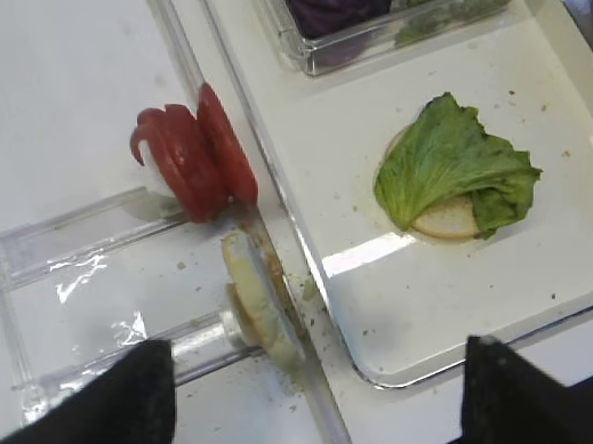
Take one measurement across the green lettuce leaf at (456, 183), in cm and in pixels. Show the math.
Physical span ≈ 9.1 cm
Endpoints: (401, 139), (508, 224)
Apparent span = √((508 - 401)² + (224 - 139)²) = 137 px
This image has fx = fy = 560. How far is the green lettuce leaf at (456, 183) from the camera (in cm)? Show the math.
Distance from the camera = focal length × physical span / apparent span = 560 × 9.1 / 137 = 37.2 cm
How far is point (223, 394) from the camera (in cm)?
35.8
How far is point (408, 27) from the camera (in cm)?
42.6
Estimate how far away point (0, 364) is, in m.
0.357
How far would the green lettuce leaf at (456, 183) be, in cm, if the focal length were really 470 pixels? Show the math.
Distance from the camera = focal length × physical span / apparent span = 470 × 9.1 / 137 = 31.2 cm
